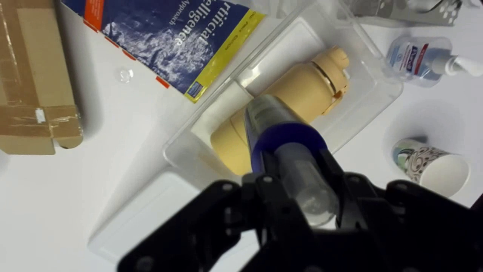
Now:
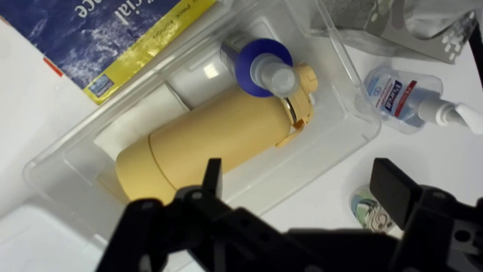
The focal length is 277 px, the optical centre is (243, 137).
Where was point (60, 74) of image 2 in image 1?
[167, 86]
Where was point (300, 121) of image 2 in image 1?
[339, 91]
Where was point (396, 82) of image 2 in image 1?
[413, 47]
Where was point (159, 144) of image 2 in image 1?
[238, 123]
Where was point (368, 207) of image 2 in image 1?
[407, 155]
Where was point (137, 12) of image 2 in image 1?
[213, 34]
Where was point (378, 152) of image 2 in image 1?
[410, 108]
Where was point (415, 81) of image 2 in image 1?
[427, 44]
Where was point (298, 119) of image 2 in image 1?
[337, 91]
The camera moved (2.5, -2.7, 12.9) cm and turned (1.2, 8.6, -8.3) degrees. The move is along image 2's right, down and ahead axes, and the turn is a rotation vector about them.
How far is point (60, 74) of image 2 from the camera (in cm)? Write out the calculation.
Same point in image 1: (167, 86)
Lens distortion: small
Without the rotation = (167, 86) rotated by (-1.2, -8.6, 8.3) degrees = (129, 75)
Shift in x = 129 - 60 = 69 px
Pixels from centre = 129 - 243 = -114 px
Depth = (focal length * move right - pixels from centre * move ahead) / shift = (277 * 2.5 - (-114) * 12.9) / 69 = (692.5 - (-1470.6)) / 69 = 2163.1 / 69 = 31.3 cm
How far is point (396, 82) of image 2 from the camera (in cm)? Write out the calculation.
Same point in image 1: (413, 47)
Lens distortion: small
Without the rotation = (413, 47) rotated by (-1.2, -8.6, 8.3) degrees = (369, 80)
Shift in x = 369 - 396 = -27 px
Pixels from centre = 369 - 243 = 126 px
Depth = (focal length * move right - pixels from centre * move ahead) / shift = (277 * 2.5 - 126 * 12.9) / (-27) = (692.5 - 1625.4) / (-27) = -932.9 / (-27) = 34.6 cm
